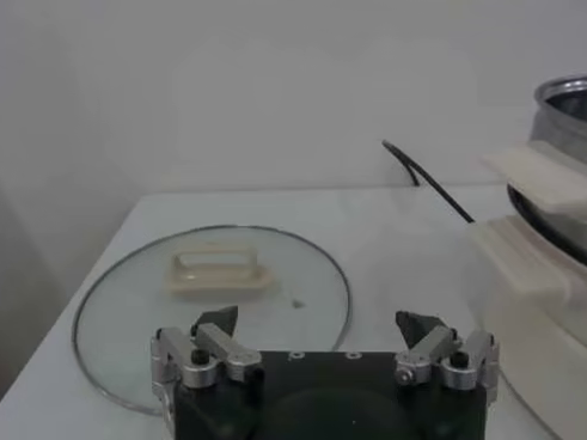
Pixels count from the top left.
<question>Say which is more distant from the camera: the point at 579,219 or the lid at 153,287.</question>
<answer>The lid at 153,287.</answer>
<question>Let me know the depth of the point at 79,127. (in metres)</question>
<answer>Roughly 0.592m.</answer>
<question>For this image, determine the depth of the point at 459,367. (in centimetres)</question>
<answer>Roughly 14.8cm.</answer>
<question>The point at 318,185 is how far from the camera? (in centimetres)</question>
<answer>Roughly 65.2cm.</answer>
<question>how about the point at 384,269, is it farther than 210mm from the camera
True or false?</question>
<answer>True.</answer>
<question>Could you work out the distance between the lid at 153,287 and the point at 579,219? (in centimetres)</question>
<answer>Roughly 39.0cm.</answer>
